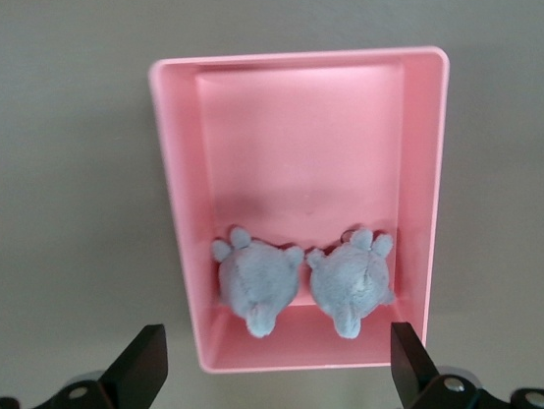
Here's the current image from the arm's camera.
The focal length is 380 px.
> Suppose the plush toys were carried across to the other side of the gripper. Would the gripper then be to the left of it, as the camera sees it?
no
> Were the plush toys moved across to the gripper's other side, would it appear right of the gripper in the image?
no
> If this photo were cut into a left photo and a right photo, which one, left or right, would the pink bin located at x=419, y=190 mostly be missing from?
left
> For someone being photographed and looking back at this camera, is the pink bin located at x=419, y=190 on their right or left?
left
